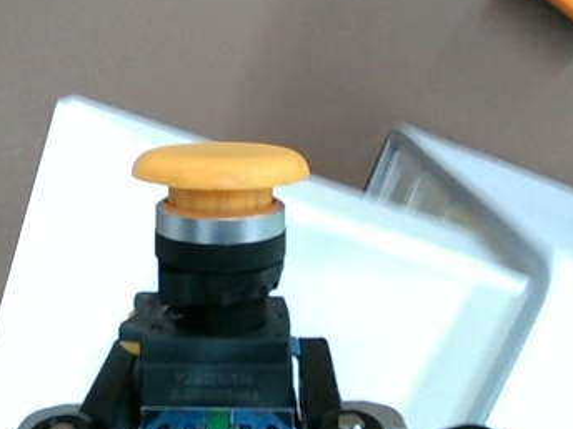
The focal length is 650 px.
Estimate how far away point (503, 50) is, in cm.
49.0
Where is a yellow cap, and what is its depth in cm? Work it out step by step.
Position in the image: (215, 180)
Edge pixels: (149, 182), (307, 175)
Apparent span = √((307 - 149)² + (182 - 175)²) = 158 px
Real span ≈ 3.6 cm
Depth = focal length · real span / apparent span = 650 · 3.6 / 158 = 14.8 cm
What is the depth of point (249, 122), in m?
0.506
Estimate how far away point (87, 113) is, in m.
0.282
